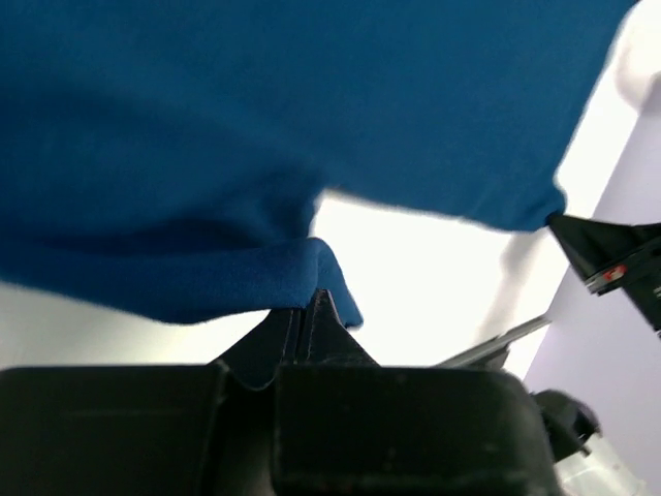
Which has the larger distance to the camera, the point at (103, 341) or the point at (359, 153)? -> The point at (359, 153) is the more distant one.
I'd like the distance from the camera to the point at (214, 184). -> Roughly 7.7 in.
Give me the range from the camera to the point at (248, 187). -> 8.3 in.
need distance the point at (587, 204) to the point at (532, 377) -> roughly 14.8 in
